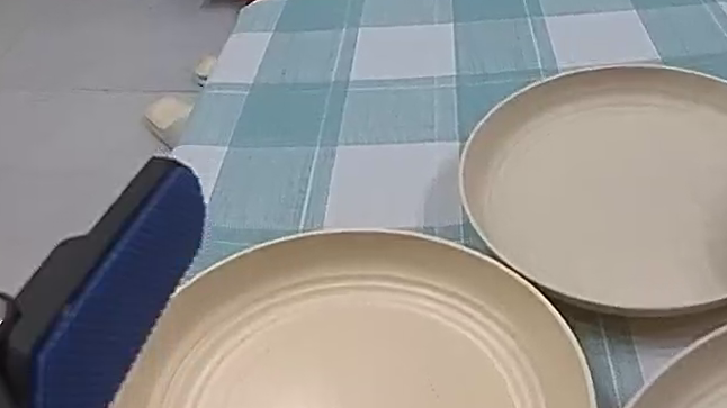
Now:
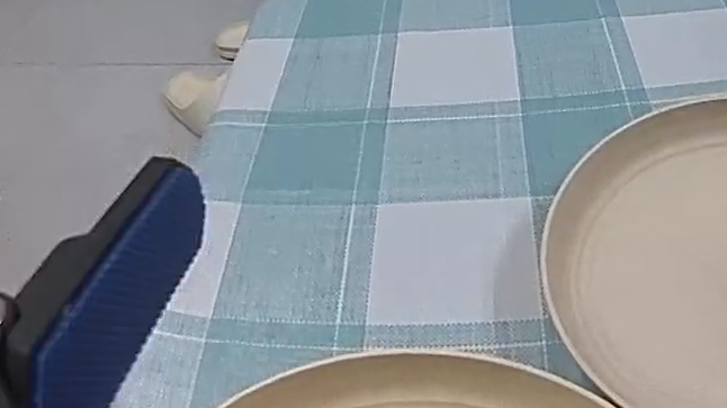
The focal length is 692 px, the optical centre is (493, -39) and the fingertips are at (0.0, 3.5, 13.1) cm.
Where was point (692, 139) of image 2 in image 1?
[589, 99]
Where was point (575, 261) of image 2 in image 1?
[489, 187]
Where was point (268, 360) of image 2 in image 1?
[241, 254]
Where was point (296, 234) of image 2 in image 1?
[270, 167]
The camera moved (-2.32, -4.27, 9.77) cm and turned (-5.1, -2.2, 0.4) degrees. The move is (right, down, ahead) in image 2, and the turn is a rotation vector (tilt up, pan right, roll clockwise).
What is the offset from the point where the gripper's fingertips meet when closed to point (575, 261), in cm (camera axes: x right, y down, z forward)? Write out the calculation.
Same point in image 1: (489, 187)
Lens distortion: too large to triangulate
Depth by eye: about 28.1 cm
Right of the camera: about 3.6 cm
Down from the camera: about 13.1 cm
Offset = (right, down, depth) - fingertips = (3.6, 13.1, 28.1) - (0.0, 3.5, 13.1) = (3.6, 9.6, 15.0) cm
Between the fingers? no
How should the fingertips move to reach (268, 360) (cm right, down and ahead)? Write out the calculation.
Same point in image 1: (241, 254)
Lens distortion: too large to triangulate
Depth by eye: about 24.8 cm
Right of the camera: about -9.6 cm
Down from the camera: about 17.0 cm
Offset = (right, down, depth) - fingertips = (-9.6, 17.0, 24.8) - (0.0, 3.5, 13.1) = (-9.6, 13.5, 11.7) cm
Between the fingers? no
